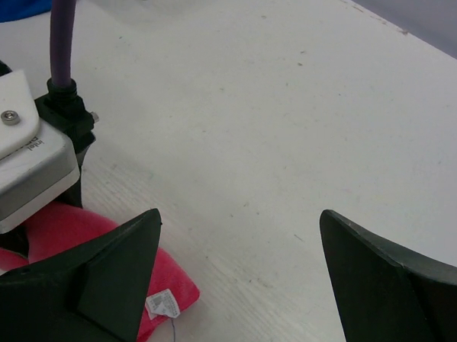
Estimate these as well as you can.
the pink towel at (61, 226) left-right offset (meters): 0.125 left
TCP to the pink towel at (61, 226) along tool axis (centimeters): 2.6
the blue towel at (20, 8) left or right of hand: left
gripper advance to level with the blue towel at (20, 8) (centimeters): 33.9
